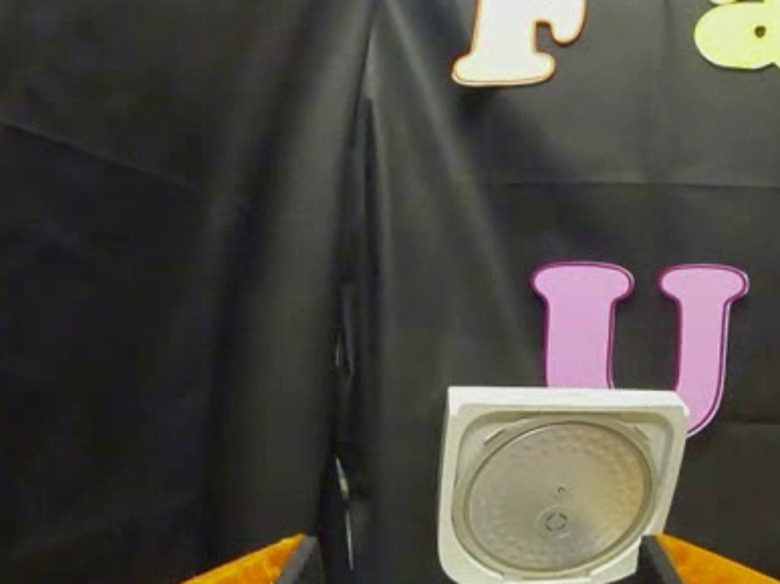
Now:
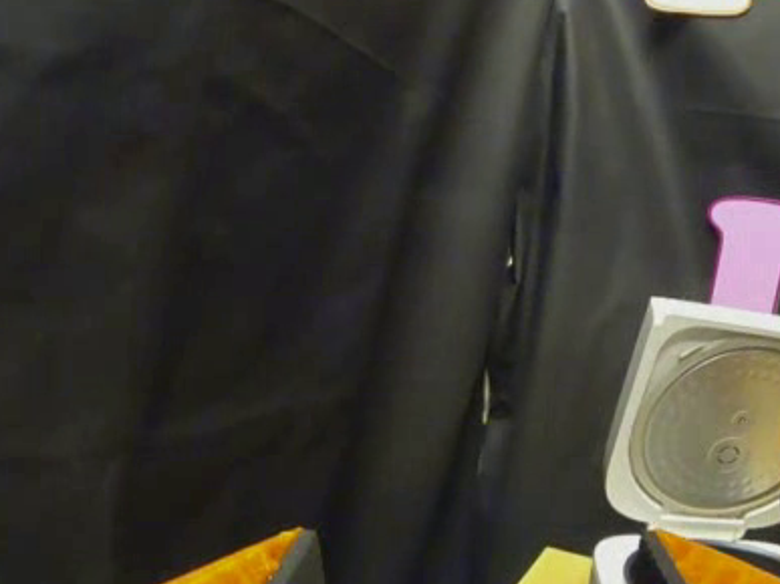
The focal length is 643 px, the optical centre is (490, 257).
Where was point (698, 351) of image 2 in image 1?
[502, 433]
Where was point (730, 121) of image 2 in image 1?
[541, 190]
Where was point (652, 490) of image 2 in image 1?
[488, 562]
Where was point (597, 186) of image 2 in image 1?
[416, 267]
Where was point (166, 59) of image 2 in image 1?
out of view
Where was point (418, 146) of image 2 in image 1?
[226, 251]
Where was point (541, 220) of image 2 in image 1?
[365, 307]
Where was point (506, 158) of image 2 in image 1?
[321, 250]
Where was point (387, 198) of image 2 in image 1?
[200, 307]
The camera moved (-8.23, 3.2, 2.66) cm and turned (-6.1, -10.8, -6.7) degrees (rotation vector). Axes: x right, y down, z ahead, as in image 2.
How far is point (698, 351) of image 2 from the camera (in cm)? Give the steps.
Match in image 1: (502, 433)
Lens distortion: too large to triangulate
Estimated depth ≈ 53.9 cm
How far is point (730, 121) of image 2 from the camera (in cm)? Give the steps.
Match in image 1: (541, 190)
Lens distortion: too large to triangulate
Estimated depth ≈ 89.1 cm
